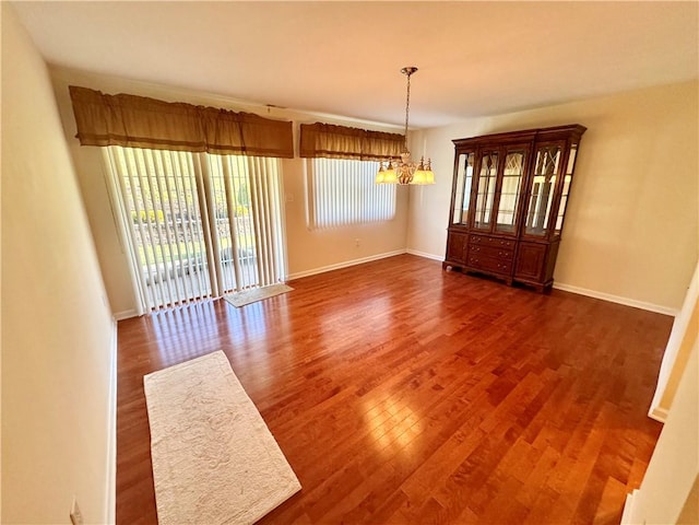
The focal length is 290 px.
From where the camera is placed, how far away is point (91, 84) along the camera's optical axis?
266 cm

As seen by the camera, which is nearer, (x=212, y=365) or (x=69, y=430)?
(x=69, y=430)

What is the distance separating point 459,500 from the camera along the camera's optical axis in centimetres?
142

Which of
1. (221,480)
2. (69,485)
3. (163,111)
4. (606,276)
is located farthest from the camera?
(606,276)

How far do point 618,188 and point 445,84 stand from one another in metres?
2.50

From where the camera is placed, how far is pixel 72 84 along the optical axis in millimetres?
2592

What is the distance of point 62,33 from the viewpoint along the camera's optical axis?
1.87 metres

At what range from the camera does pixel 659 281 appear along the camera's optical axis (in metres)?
3.28

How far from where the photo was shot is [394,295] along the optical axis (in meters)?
3.88

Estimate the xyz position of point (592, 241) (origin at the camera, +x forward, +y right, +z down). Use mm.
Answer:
(3707, 3147, -276)

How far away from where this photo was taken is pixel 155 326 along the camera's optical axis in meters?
3.07

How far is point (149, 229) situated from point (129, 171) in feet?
2.01

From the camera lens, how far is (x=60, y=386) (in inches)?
44.7

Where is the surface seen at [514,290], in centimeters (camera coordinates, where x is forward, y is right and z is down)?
(402, 232, 39)

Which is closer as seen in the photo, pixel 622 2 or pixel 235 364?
pixel 622 2

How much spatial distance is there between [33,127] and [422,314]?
3405 millimetres

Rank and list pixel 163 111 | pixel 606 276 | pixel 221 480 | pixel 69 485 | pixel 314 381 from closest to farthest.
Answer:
pixel 69 485 → pixel 221 480 → pixel 314 381 → pixel 163 111 → pixel 606 276

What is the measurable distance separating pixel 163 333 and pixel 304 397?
1.82 m

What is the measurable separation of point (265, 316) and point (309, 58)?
2547 mm

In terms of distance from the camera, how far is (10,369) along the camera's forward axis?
2.55 ft

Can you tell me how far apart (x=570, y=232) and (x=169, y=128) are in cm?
505

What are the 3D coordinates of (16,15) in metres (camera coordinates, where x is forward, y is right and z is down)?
(1.63, -1.89, -1.40)

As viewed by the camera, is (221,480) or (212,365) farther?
(212,365)
